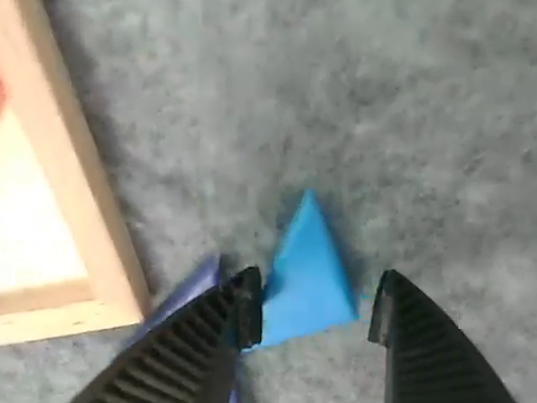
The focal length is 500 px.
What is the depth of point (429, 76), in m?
0.107
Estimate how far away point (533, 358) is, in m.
0.139
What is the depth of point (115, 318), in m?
0.128
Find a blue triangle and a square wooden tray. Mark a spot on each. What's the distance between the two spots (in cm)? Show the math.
Blue triangle: pixel (308, 298), depth ~ 12.5 cm
Square wooden tray: pixel (44, 266), depth ~ 12.9 cm
Offset across the image ~ 6.8 cm
Depth offset = 12.9 - 12.5 = 0.4 cm
Distance = sqrt(offset across the image**2 + depth offset**2) = sqrt(6.8**2 + 0.4**2) = 6.8 cm
